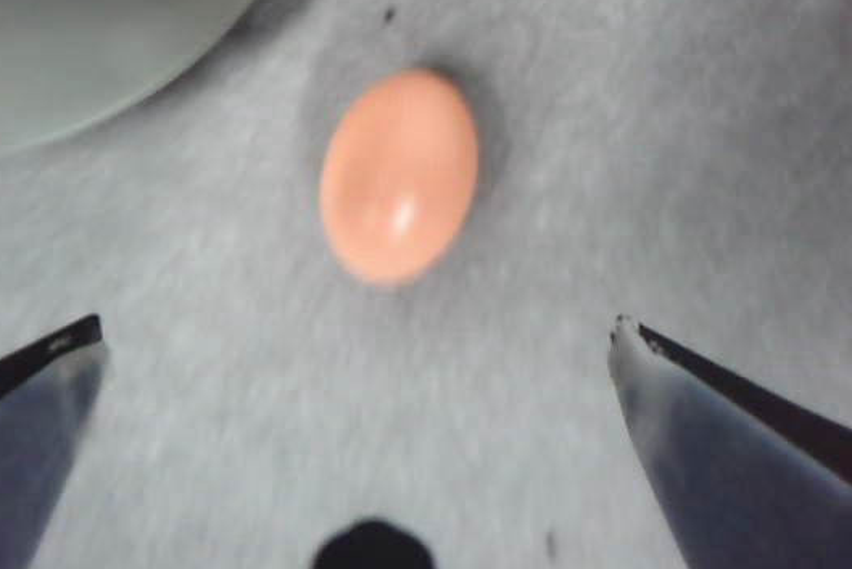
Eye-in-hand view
[INFO] the egg major axis length (cm): 6.2
[INFO] breadth of the egg (cm): 4.3
[INFO] camera range to the egg (cm): 19.6
